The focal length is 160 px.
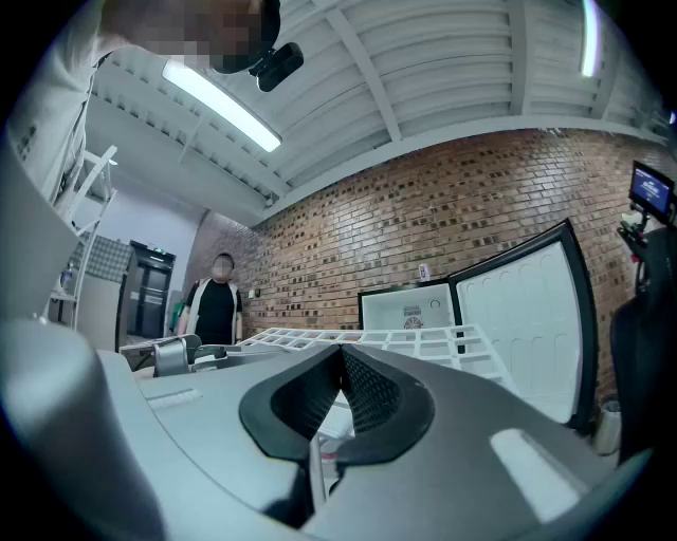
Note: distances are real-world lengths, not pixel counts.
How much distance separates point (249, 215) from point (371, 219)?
1873 millimetres

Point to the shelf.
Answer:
(402, 341)

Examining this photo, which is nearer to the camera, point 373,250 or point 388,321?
point 388,321

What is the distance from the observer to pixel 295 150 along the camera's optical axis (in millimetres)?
1607

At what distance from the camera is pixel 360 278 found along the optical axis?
113.4cm

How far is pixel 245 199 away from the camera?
78.46 inches

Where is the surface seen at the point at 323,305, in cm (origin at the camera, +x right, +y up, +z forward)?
(-13.7, -30.0, 122.9)

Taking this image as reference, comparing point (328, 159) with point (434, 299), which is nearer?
point (434, 299)

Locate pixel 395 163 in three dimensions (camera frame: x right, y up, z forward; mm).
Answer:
(495, 954, 1254)

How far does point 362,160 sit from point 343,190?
42.1 cm

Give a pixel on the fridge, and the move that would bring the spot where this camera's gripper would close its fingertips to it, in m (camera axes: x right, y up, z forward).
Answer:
(407,310), offset (0.358, -0.168, 0.675)

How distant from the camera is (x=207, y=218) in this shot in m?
3.779

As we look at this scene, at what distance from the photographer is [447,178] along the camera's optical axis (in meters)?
0.976

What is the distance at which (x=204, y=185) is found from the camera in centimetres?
150.1

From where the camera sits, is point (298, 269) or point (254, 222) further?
point (254, 222)

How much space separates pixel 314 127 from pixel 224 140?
1.049m

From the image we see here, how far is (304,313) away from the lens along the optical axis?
1.303 m

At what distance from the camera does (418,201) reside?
1058 millimetres

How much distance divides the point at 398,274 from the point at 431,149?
1172 millimetres
